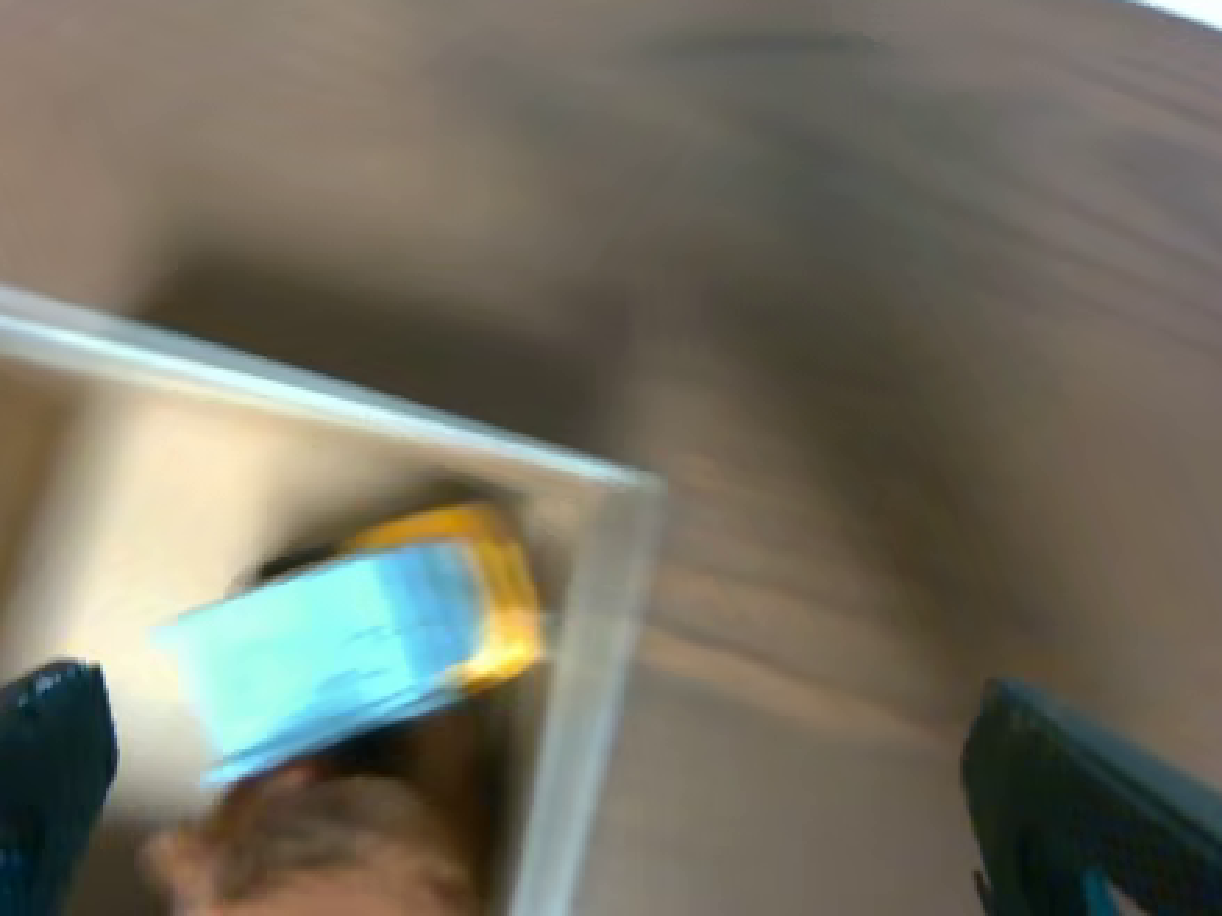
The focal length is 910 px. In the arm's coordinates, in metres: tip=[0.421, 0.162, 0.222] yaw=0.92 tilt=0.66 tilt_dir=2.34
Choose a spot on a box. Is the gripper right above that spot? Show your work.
Box: pixel (93, 460)
Going straight down, the gripper lands at: (462, 665)
Gap right in the picture ≈ -0.130 m
Gap up in the picture ≈ 0.067 m
Picture right, in the arm's axes = (cos(yaw), sin(yaw)) = (cos(0.92), sin(0.92)) = (0.606, 0.796)
Picture up, in the arm's axes = (-sin(yaw), cos(yaw)) = (-0.796, 0.606)
Move = gap right · picture right + gap up · picture up = -0.130 · (0.606, 0.796) + 0.067 · (-0.796, 0.606) = (-0.132, -0.063) m
New position = tip + move = (0.421, 0.162) + (-0.132, -0.063) = (0.289, 0.099) m
Distance to move = √((-0.132)² + (-0.063)²) = 0.146 m
Lined up (within 0.02 m)? 0.146 ≥ 0.02, so no
